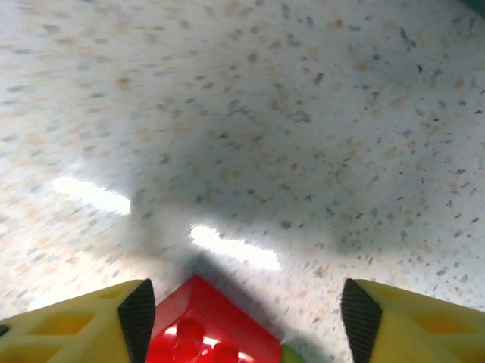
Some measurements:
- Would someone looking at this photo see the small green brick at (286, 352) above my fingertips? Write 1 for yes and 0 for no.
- 0.
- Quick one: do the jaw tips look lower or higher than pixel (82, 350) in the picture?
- Higher.
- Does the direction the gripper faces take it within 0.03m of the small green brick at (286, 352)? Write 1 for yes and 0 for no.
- 0
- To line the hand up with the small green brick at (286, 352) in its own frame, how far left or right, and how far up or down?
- Right 0.016m; down 0.042m.
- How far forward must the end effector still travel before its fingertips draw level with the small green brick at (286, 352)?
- 0.009m.
